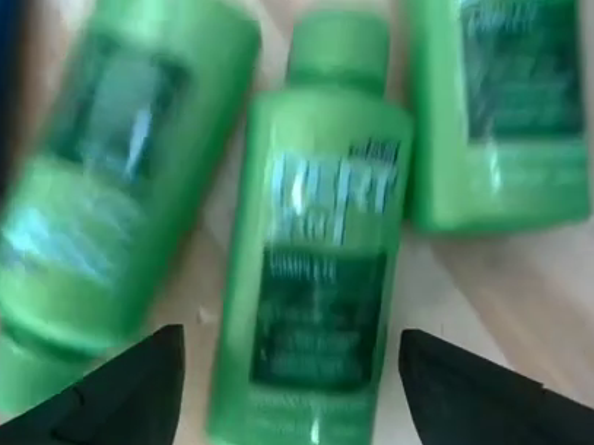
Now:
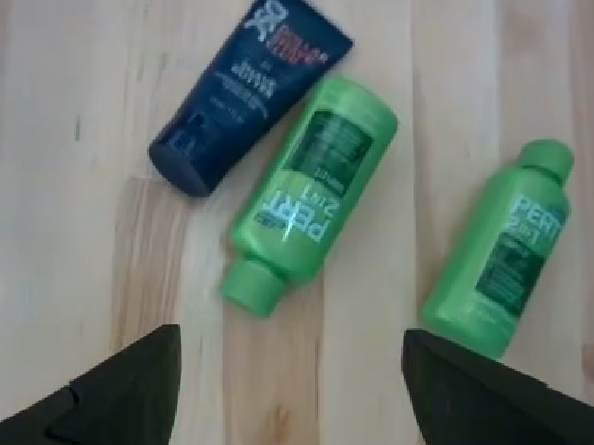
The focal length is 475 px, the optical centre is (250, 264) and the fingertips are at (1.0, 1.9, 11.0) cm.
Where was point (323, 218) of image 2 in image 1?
[113, 240]
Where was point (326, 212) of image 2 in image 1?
[117, 228]
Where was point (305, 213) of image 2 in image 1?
[76, 240]
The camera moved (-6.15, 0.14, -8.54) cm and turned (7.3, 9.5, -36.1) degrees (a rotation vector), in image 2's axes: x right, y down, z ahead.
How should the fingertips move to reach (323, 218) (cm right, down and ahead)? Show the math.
Match in image 1: (113, 240)
Lens distortion: small
With the camera's turn undone = (113, 240) rotated by (-7.3, -9.5, 36.1) degrees = (54, 192)
Shift in x = 54 - 323 = -269 px
Pixels from centre = 54 - 250 = -196 px
Depth = (focal length * move right - pixels from centre * move ahead) / shift = (475 * (-6.15) - (-196) * (-8.54)) / (-269) = (-2921.25 - 1673.84) / (-269) = -4595.09 / (-269) = 17.1 cm
Right of the camera = (x - centre x) * depth / focal length = (323 - 250) * 17.1 / 475 = 2.6 cm
Down from the camera = (y - centre y) * depth / focal length = (218 - 264) * 17.1 / 475 = -1.7 cm
Offset = (right, down, depth) - fingertips = (2.6, -1.7, 17.1) - (1.0, 1.9, 11.0) = (1.6, -3.6, 6.1) cm
Between the fingers? no
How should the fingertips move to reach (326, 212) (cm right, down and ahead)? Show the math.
Match in image 1: (117, 228)
Lens distortion: small
With the camera's turn undone = (117, 228) rotated by (-7.3, -9.5, 36.1) degrees = (66, 185)
Shift in x = 66 - 326 = -260 px
Pixels from centre = 66 - 250 = -184 px
Depth = (focal length * move right - pixels from centre * move ahead) / shift = (475 * (-6.15) - (-184) * (-8.54)) / (-260) = (-2921.25 - 1571.36) / (-260) = -4492.61 / (-260) = 17.3 cm
Right of the camera = (x - centre x) * depth / focal length = (326 - 250) * 17.3 / 475 = 2.8 cm
Down from the camera = (y - centre y) * depth / focal length = (212 - 264) * 17.3 / 475 = -1.9 cm
Offset = (right, down, depth) - fingertips = (2.8, -1.9, 17.3) - (1.0, 1.9, 11.0) = (1.8, -3.8, 6.3) cm
Between the fingers? no
